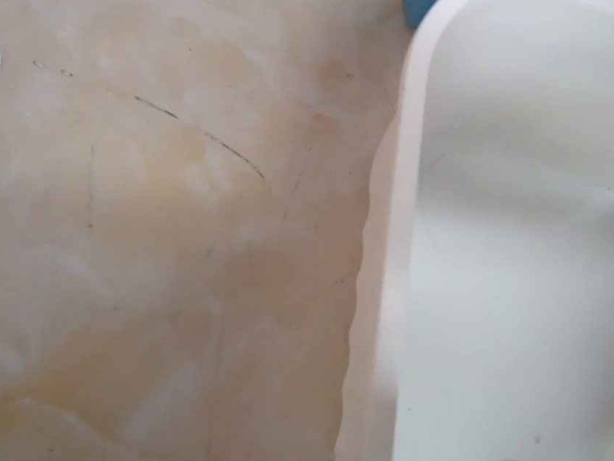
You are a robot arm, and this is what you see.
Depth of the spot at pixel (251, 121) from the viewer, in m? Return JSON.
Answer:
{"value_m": 0.175}
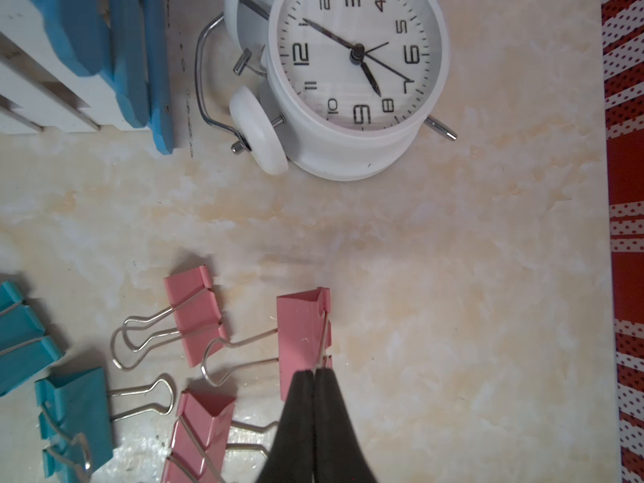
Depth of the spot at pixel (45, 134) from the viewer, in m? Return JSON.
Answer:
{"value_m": 0.157}
